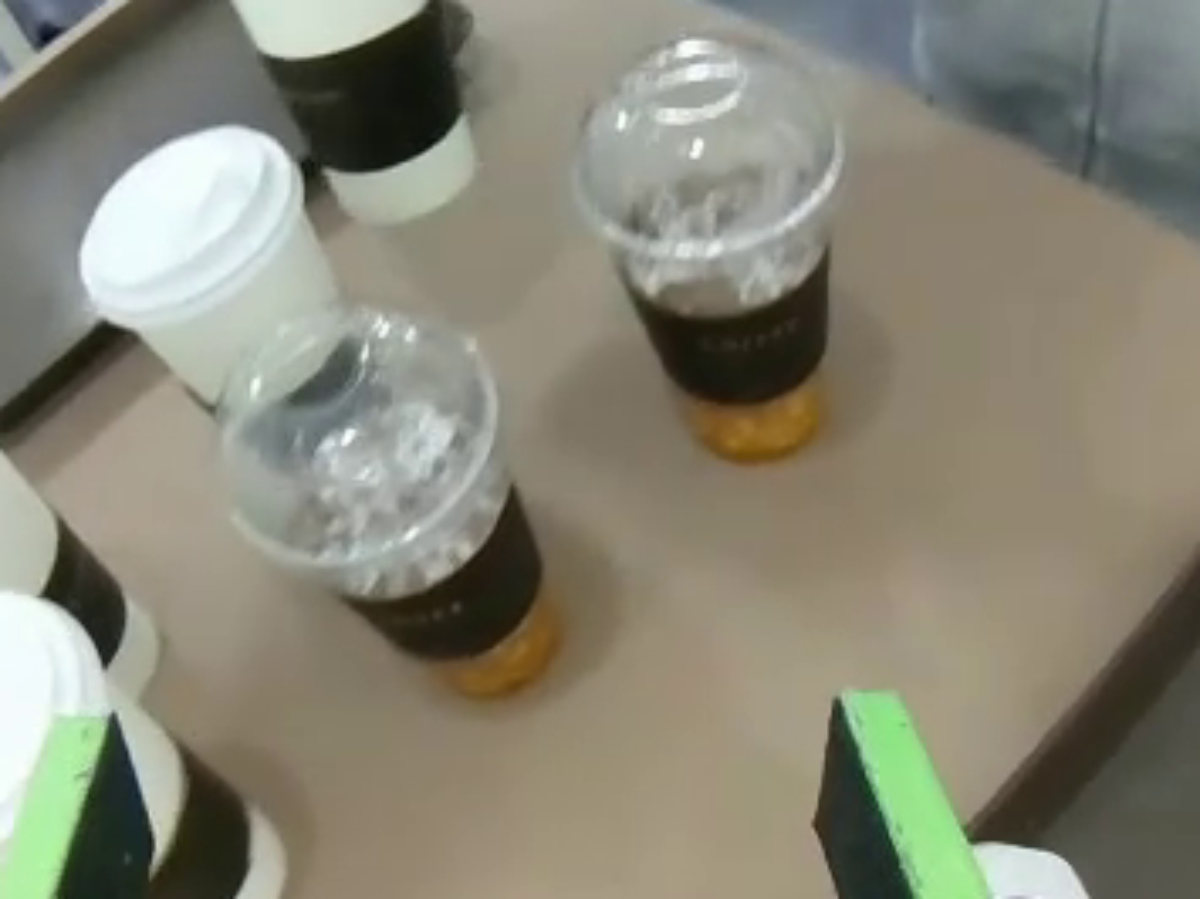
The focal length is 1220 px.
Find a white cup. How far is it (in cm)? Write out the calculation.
Position in the image: (197, 248)
Opposite edges: (123, 327), (300, 180)
Size in the image = sqrt((300 - 123)**2 + (327 - 180)**2) = 230 px
Actual size ~ 8.2 cm
Depth = focal length * actual size / size in the image = 1220 * 8.2 / 230 = 43.5 cm
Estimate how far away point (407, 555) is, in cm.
35.5
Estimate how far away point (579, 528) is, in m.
0.502
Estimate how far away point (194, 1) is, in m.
0.838
